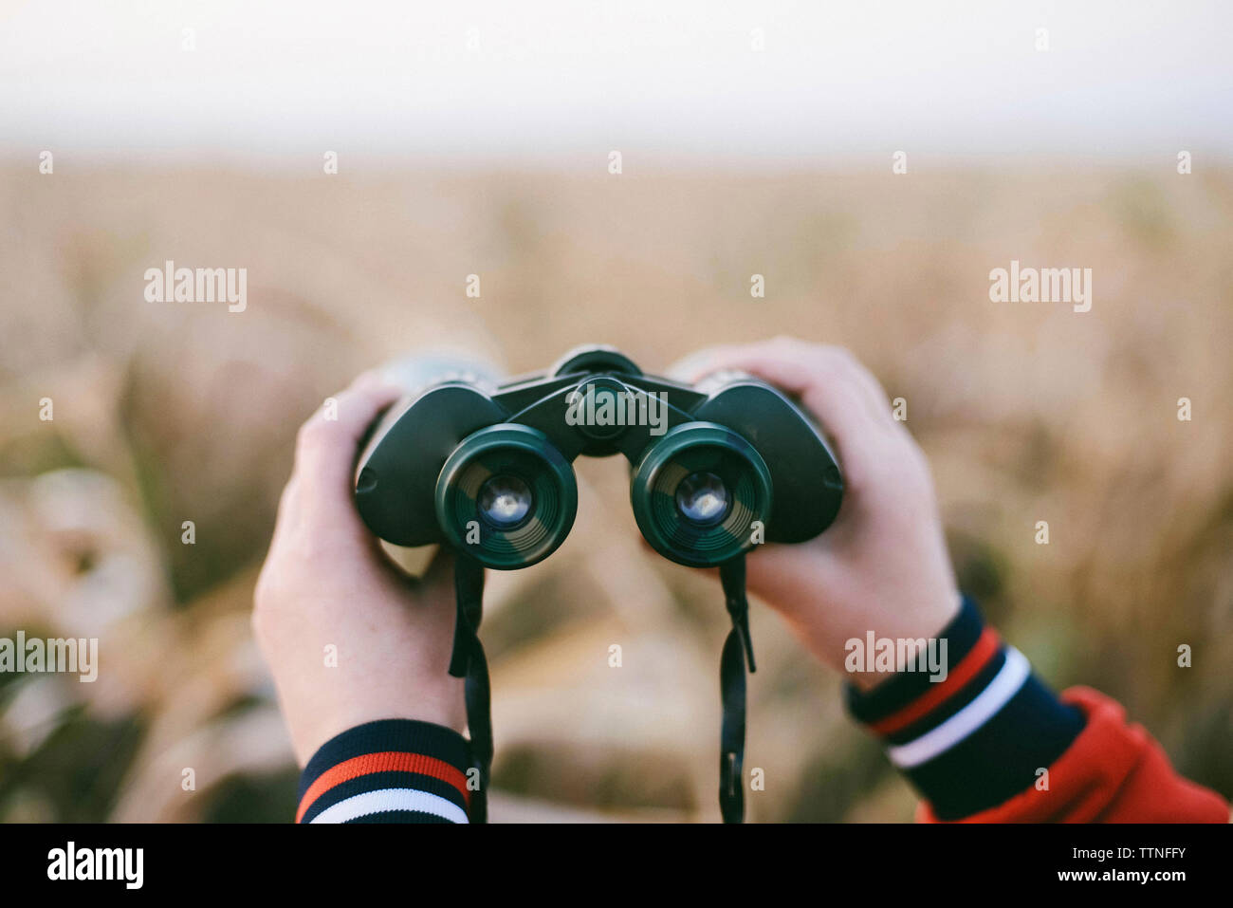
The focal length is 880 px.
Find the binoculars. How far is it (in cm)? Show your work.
Position in the image: (596, 410)
Edges: (358, 461), (837, 465)
Apparent size = √((837 − 358)² + (465 − 461)²) = 479 px
Real size ≈ 16.3 cm
Depth = focal length × real size / apparent size = 880 × 16.3 / 479 = 29.9 cm
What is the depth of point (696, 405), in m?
0.315
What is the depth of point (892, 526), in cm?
34.3
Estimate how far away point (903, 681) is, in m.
0.342
